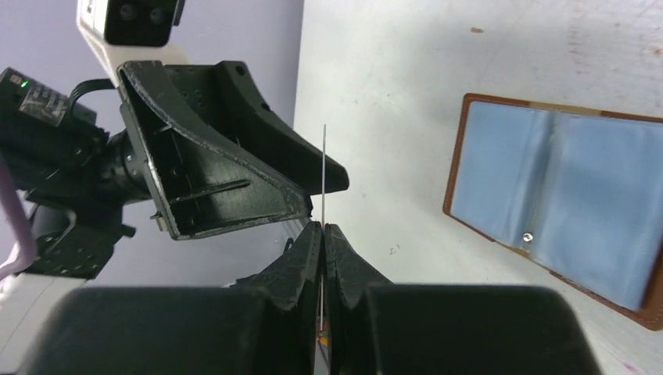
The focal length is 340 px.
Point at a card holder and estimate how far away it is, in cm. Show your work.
Pixel: (556, 176)
Opposite edges: (552, 273), (574, 107)
Size in the image = sqrt((574 - 552)^2 + (273 - 107)^2) = 167 px
Actual size ≈ 10.3 cm
Depth = focal length * actual size / size in the image = 340 * 10.3 / 167 = 21.0 cm
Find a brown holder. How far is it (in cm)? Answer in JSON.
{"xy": [643, 314], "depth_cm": 17.5}
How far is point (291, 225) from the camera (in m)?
0.737
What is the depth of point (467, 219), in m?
0.274
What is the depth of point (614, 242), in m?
0.186
